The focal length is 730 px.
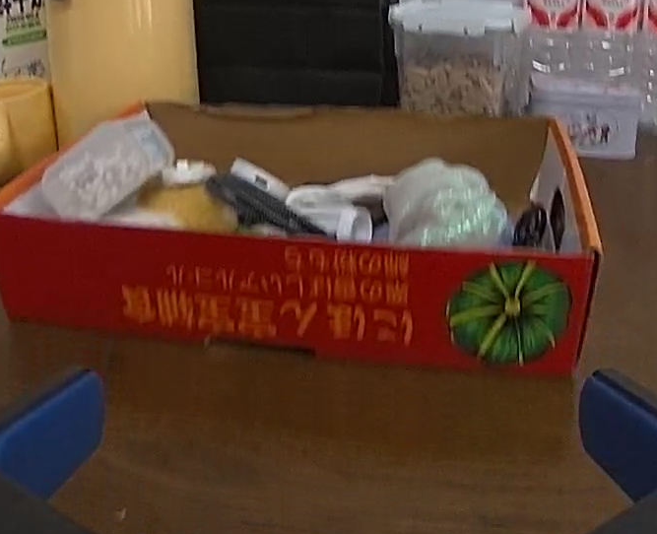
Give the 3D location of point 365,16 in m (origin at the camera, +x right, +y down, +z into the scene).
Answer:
(0.035, -0.235, 0.661)

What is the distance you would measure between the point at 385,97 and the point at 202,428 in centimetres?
45.6

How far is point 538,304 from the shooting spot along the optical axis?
0.33 m

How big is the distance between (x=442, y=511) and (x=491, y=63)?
0.46 m

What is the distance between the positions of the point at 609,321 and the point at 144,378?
10.13 inches

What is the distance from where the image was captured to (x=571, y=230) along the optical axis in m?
0.38

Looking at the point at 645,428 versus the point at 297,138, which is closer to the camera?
the point at 645,428

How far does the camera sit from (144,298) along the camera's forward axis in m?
0.38

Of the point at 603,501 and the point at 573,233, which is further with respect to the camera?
the point at 573,233

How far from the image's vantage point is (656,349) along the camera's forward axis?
37.0 cm

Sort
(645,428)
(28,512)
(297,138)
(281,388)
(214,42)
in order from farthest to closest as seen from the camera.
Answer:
(214,42) → (297,138) → (281,388) → (645,428) → (28,512)

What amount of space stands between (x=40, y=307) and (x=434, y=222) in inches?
8.94

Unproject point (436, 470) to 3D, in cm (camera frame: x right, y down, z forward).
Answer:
(4.5, 8.7, 30.2)

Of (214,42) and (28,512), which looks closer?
(28,512)

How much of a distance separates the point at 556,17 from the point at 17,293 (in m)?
0.56

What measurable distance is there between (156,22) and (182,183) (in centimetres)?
23.2

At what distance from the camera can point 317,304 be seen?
35.8cm

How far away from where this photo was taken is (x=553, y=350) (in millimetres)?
345

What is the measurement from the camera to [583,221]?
0.35 m

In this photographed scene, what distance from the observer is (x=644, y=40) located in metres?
0.66

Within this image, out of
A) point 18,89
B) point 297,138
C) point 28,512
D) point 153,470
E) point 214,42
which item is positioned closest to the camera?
point 28,512

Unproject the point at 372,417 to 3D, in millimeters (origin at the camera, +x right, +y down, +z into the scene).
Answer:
(20, 70, 336)

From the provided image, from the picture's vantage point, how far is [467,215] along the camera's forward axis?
353mm
